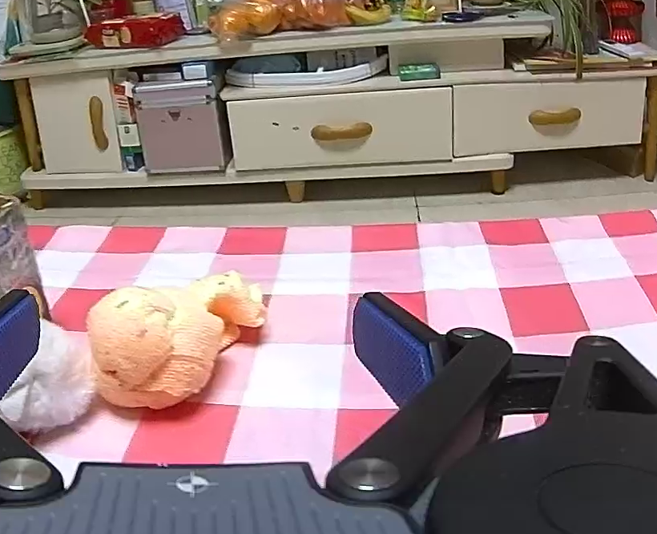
I'm trying to tell which is farther from the camera, the pompom at pixel 48,390 or the surface at 551,115. The surface at 551,115.
what depth is the surface at 195,49 at 120cm.
From the camera, how far is the surface at 180,254? 44cm.
How far is the orange toy at pixel 152,354 from where the picture was taken? 27cm.
what depth is the surface at 22,15 at 129cm.
